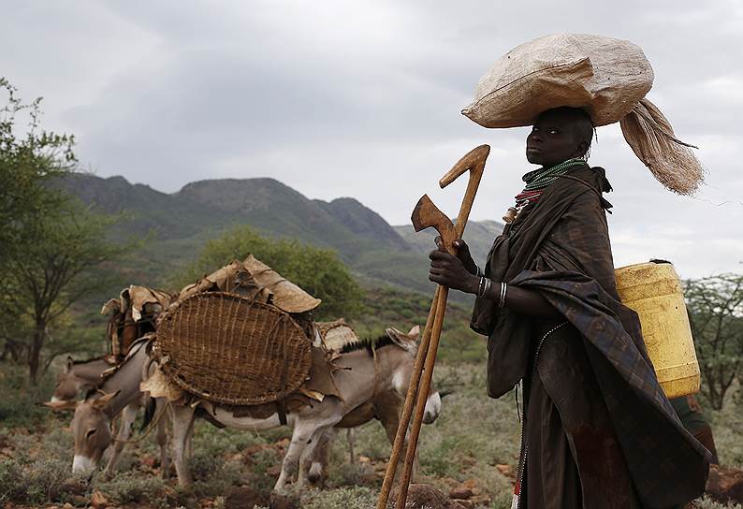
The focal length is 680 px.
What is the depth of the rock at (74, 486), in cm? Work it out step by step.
Edges: (63, 483), (88, 488)
Actual size ≈ 23.7 cm
Size in pixels = √((88 - 63)² + (488 - 483)²) = 25 px
Distance = focal length · actual size / size in pixels = 680 · 23.7 / 25 = 644.6 cm
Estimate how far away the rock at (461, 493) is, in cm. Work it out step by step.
Edges: (449, 493), (473, 493)
Actual size ≈ 23.6 cm
Size in pixels = 473 - 449 = 24 px
Distance = focal length · actual size / size in pixels = 680 · 23.6 / 24 = 668.7 cm
